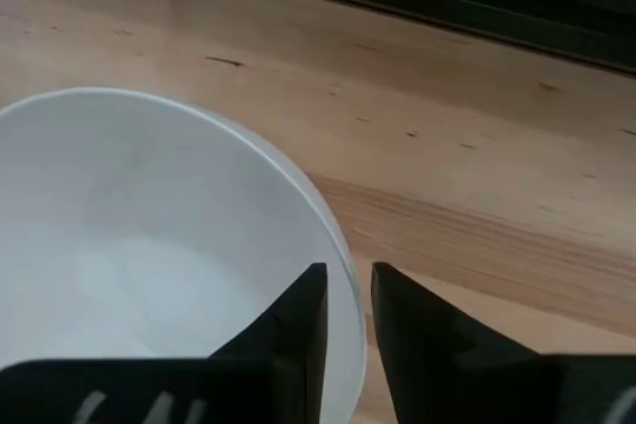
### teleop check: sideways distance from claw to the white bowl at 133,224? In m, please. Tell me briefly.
Just about 0.102 m to the left.

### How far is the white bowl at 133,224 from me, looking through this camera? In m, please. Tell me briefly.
Close to 0.190 m.

